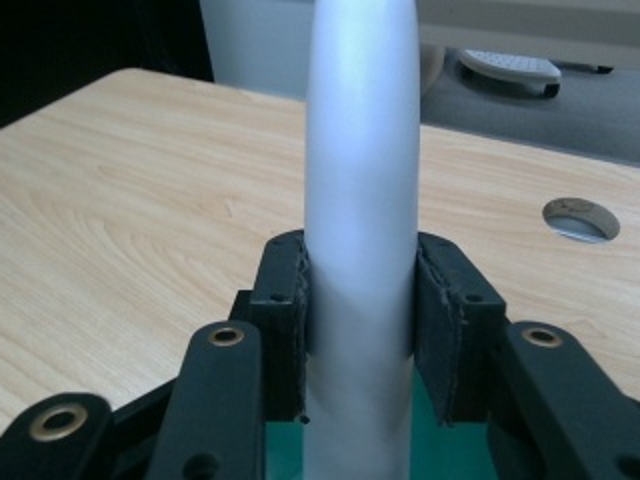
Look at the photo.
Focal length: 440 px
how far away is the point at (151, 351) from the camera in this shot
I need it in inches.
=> 9.8 in.
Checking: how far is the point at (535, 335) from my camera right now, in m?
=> 0.070 m.
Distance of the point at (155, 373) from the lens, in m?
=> 0.239 m.
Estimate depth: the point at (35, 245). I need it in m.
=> 0.322 m.
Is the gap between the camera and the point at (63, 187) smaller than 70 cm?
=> Yes.
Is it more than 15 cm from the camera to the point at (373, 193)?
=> No.
